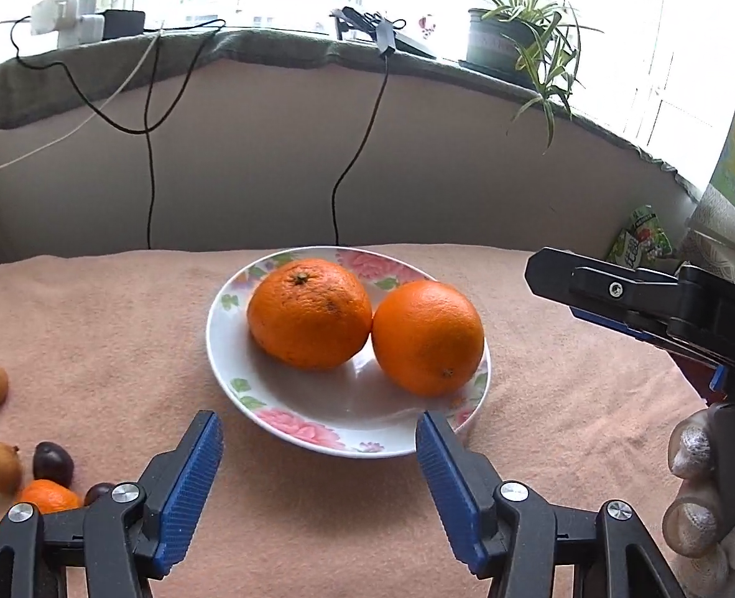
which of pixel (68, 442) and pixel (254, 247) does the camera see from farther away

pixel (254, 247)

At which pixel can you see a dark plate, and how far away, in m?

I can't tell, because I don't see any dark plate.

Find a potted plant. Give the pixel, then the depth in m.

(520, 32), 0.415 metres

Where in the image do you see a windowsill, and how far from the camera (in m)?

(265, 45), 0.338 metres

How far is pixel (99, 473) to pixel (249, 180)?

0.359 metres

